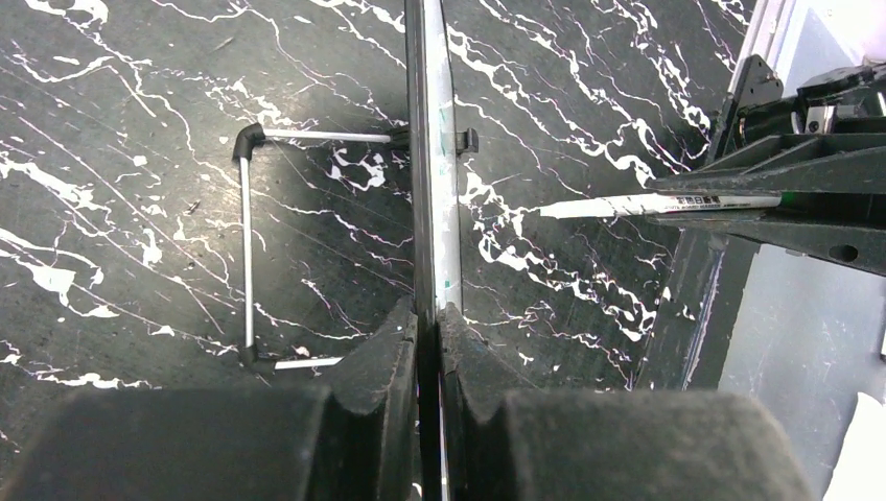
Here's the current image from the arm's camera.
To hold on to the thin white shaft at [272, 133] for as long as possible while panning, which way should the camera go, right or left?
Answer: left
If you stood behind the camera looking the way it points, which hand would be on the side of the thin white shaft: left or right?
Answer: left
